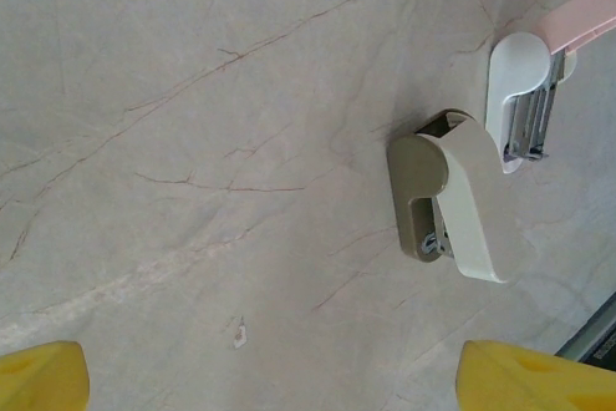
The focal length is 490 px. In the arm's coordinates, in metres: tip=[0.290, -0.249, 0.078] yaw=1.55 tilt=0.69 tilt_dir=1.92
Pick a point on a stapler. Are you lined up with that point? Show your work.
Stapler: pixel (451, 192)
Where the gripper would land, going straight down: (142, 269)
Error right in the picture ~ 0.108 m
Error up in the picture ~ 0.011 m
Picture right, in the arm's axes = (cos(yaw), sin(yaw)) = (cos(1.55), sin(1.55)) = (0.021, 1.000)
Picture up, in the arm's axes = (-sin(yaw), cos(yaw)) = (-1.000, 0.021)
Move = error right * picture right + error up * picture up = 0.108 * (0.021, 1.000) + 0.011 * (-1.000, 0.021) = (-0.009, 0.108) m
Target = tip + move = (0.290, -0.249) + (-0.009, 0.108) = (0.281, -0.141) m
Distance to move = sqrt((-0.009)**2 + 0.108**2) = 0.108 m
Lined up (within 0.02 m)? 0.108 >= 0.02, so no
